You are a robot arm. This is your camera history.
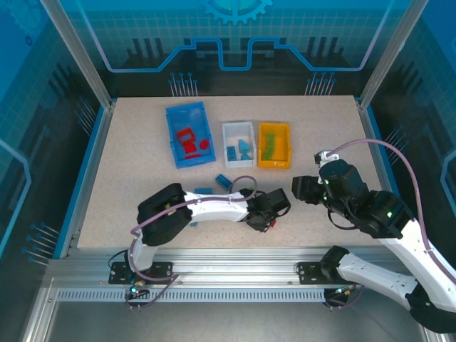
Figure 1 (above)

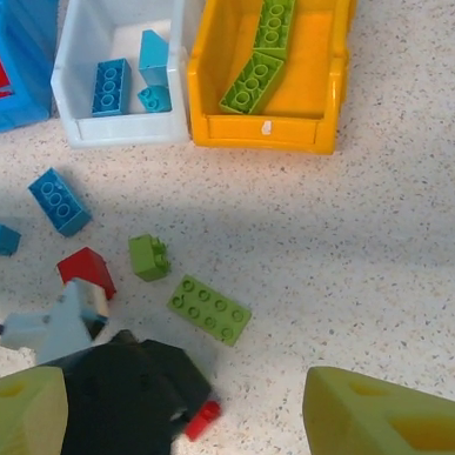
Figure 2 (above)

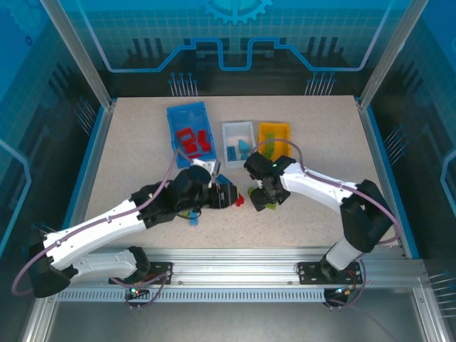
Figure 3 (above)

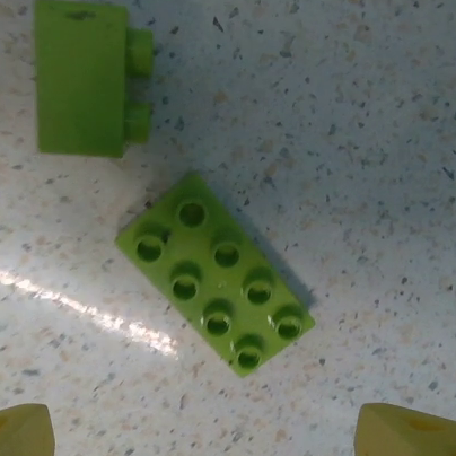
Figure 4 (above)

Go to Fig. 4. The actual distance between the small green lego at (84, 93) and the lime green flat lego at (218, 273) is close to 6.4 cm.
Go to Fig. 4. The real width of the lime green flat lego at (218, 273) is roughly 3.1 cm.
